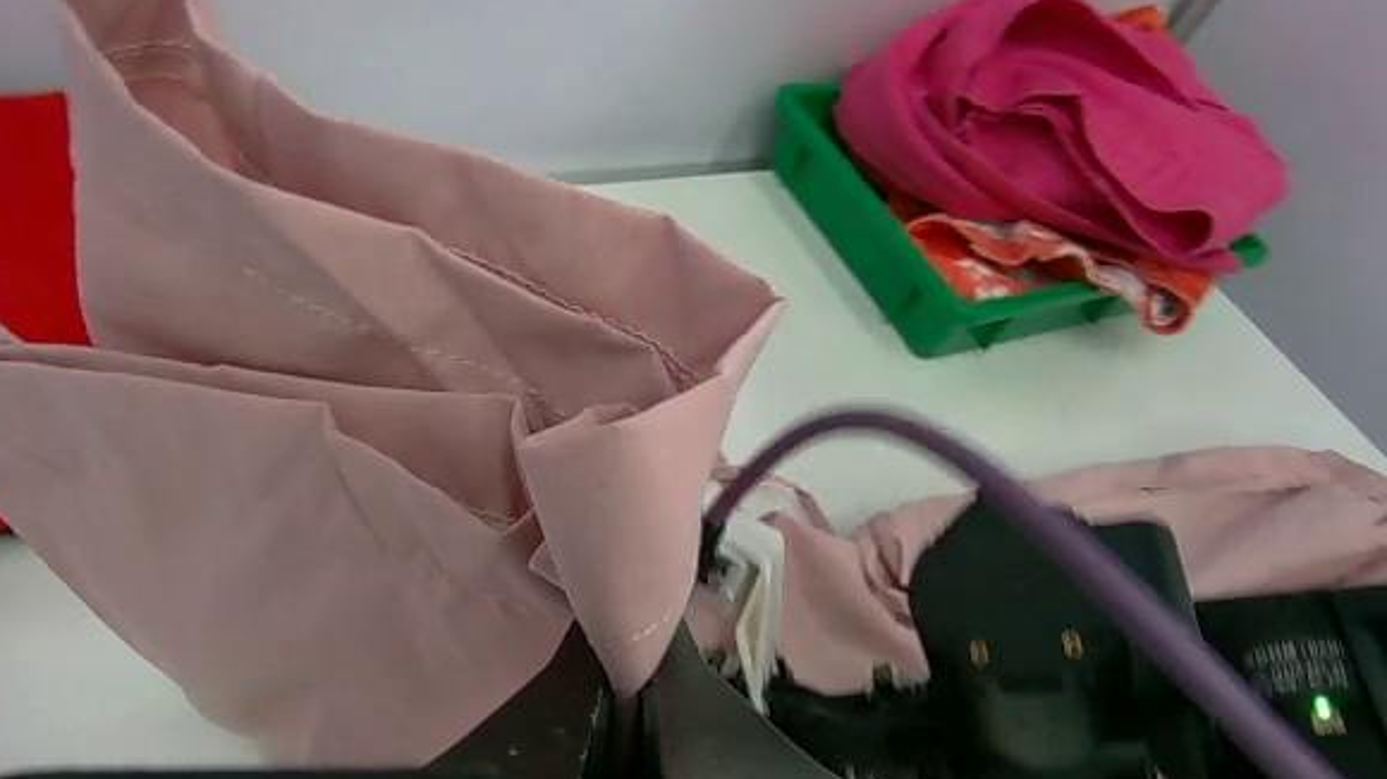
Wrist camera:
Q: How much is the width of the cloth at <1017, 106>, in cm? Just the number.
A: 14.3
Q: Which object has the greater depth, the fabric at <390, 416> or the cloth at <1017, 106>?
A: cloth
